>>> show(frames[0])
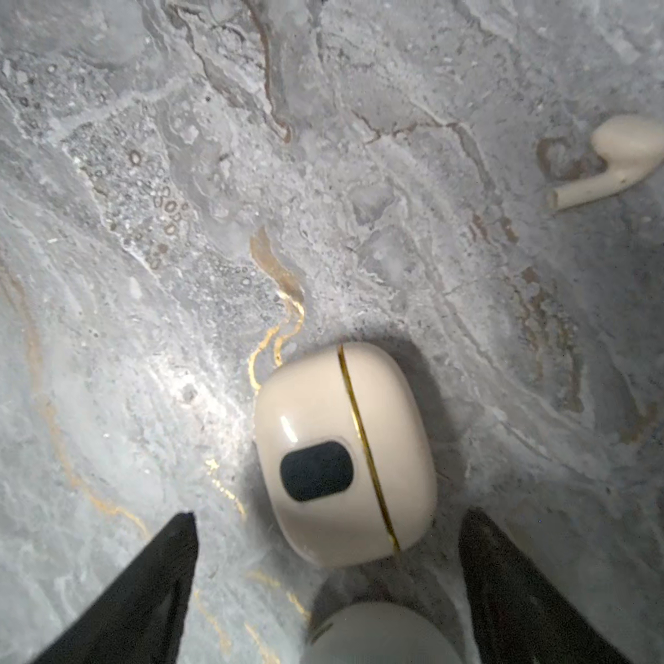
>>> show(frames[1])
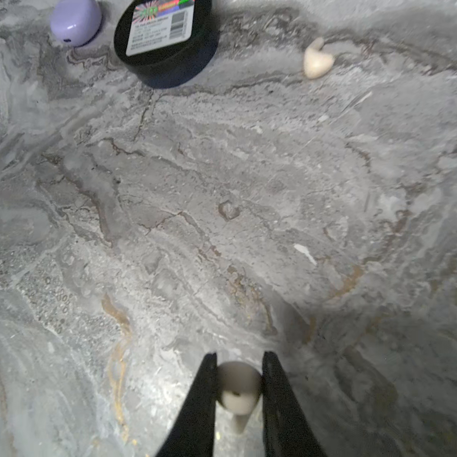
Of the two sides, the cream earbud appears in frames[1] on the right.
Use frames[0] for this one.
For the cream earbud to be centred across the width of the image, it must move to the left.
